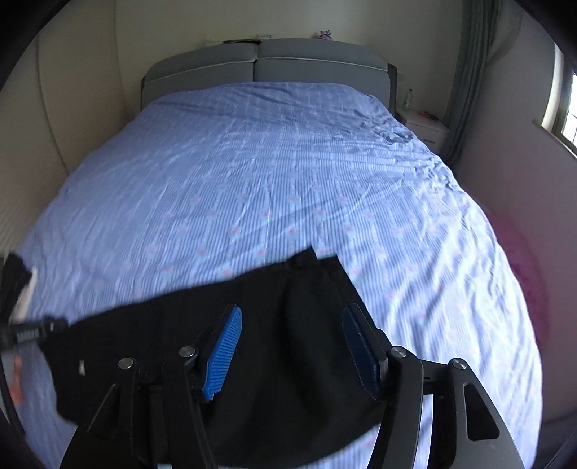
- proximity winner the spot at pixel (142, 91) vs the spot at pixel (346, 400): the spot at pixel (346, 400)
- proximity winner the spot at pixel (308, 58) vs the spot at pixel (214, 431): the spot at pixel (214, 431)
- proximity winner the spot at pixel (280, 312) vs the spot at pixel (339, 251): the spot at pixel (280, 312)
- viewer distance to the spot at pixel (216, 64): 104 cm
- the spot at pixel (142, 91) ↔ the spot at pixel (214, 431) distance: 199 cm
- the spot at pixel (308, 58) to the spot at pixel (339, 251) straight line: 136 cm
